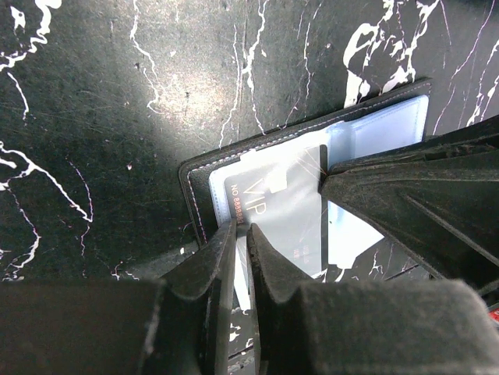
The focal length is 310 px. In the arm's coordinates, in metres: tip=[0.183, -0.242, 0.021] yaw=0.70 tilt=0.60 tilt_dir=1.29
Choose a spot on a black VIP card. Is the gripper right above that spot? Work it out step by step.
Black VIP card: at (276, 195)
Going straight down, the gripper lands at: (235, 223)
Error right in the picture ≈ 0.023 m
Error up in the picture ≈ 0.010 m
Picture right, in the arm's axes = (cos(yaw), sin(yaw)) = (cos(0.70), sin(0.70)) = (0.765, 0.644)
Picture up, in the arm's axes = (-sin(yaw), cos(yaw)) = (-0.644, 0.765)
Move = error right * picture right + error up * picture up = 0.023 * (0.765, 0.644) + 0.010 * (-0.644, 0.765) = (0.011, 0.022) m
New position = tip + move = (0.183, -0.242) + (0.011, 0.022) = (0.194, -0.220) m
Length of the move = sqrt(0.011^2 + 0.022^2) = 0.025 m
Lined up (within 0.02 m)? 0.025 >= 0.02, so no
